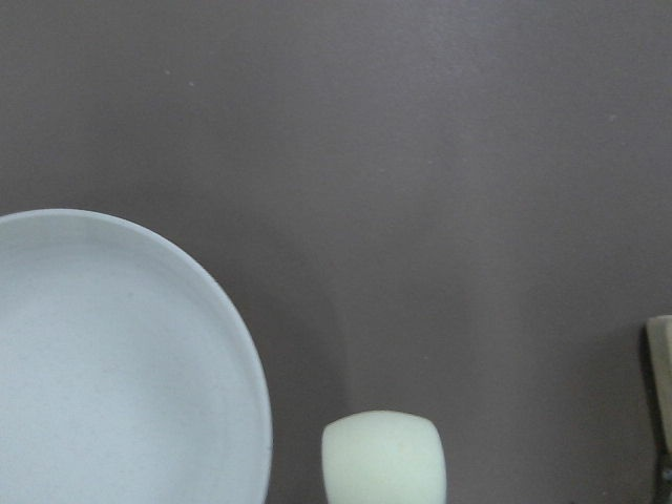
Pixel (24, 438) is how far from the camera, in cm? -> 23.6
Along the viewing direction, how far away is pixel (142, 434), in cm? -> 23.3
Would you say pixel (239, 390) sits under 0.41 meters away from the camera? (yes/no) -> yes
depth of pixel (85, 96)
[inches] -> 10.4
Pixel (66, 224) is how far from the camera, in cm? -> 23.0
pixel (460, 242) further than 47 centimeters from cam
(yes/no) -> no
